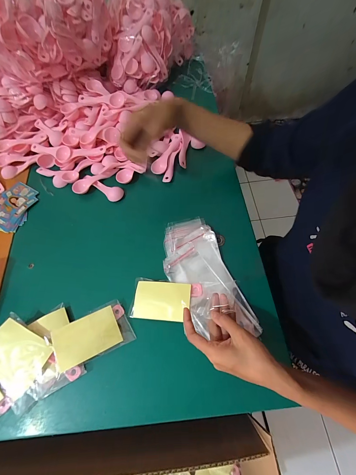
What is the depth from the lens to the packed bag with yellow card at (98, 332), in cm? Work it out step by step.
Edge pixels: (53, 353), (127, 319)
Actual size parallel to the image plane ≈ 12.7 cm
Size in the image = √((127 - 53)² + (353 - 319)²) = 81 px
Focal length ≈ 210 px
Distance = focal length × actual size / size in the image = 210 × 12.7 / 81 = 32.9 cm
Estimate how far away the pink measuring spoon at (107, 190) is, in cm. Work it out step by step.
Edge pixels: (92, 184), (124, 194)
Actual size parallel to the image plane ≈ 7.4 cm
Size in the image = √((124 - 92)² + (194 - 184)²) = 34 px
Distance = focal length × actual size / size in the image = 210 × 7.4 / 34 = 45.7 cm
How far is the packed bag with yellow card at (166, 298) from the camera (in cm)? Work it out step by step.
Edge pixels: (135, 289), (201, 295)
Actual size parallel to the image plane ≈ 11.0 cm
Size in the image = √((201 - 135)² + (295 - 289)²) = 66 px
Distance = focal length × actual size / size in the image = 210 × 11.0 / 66 = 35.0 cm
